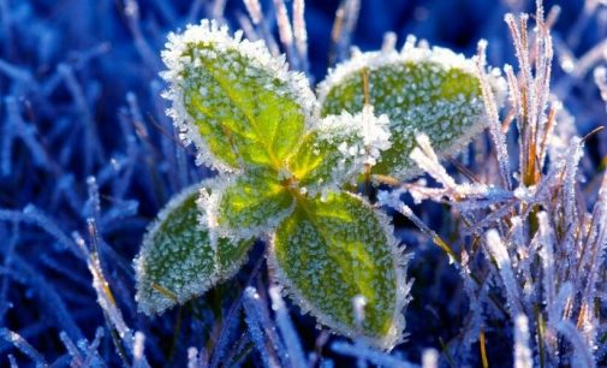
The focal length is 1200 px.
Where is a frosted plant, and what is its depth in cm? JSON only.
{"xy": [302, 172], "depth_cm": 12.0}
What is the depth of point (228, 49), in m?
0.118
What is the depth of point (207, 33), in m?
0.118
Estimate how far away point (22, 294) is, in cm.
14.1
